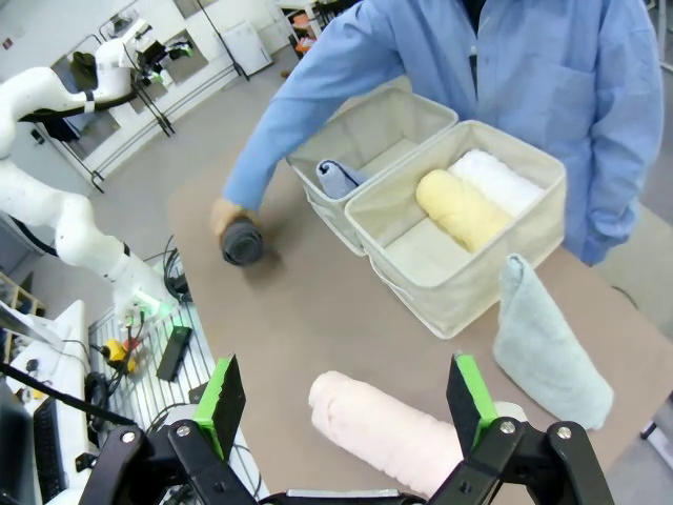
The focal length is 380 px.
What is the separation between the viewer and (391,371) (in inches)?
21.46

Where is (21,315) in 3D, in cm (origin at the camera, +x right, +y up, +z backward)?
(-90.1, -15.3, -81.5)

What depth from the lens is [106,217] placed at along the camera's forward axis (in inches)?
127.87

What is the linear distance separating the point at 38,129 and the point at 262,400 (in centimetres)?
426.3

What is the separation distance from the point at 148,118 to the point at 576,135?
4410 millimetres

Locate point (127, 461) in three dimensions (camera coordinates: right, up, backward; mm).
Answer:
(-54, -51, -79)

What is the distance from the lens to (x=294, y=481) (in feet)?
1.625

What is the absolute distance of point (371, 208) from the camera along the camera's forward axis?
0.608m

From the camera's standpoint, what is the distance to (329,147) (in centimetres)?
76.2

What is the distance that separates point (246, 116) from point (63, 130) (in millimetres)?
2144

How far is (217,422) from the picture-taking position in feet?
0.349

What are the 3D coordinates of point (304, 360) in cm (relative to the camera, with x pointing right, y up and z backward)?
(-5.4, -16.2, -61.0)

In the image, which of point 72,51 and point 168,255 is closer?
point 168,255

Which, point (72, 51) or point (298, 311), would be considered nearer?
point (298, 311)

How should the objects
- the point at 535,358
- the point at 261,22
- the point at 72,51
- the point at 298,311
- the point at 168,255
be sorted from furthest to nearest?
the point at 261,22 > the point at 72,51 > the point at 168,255 > the point at 298,311 > the point at 535,358

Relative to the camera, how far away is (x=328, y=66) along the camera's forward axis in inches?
23.49

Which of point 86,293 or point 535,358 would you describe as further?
point 86,293

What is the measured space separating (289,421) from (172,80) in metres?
4.258

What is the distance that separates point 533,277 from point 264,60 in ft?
13.985

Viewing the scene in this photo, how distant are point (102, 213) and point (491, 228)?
3866 millimetres

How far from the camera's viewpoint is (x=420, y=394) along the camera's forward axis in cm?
51.0

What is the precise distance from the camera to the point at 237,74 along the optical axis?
3.988 metres

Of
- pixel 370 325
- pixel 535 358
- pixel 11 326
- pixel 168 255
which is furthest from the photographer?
pixel 168 255
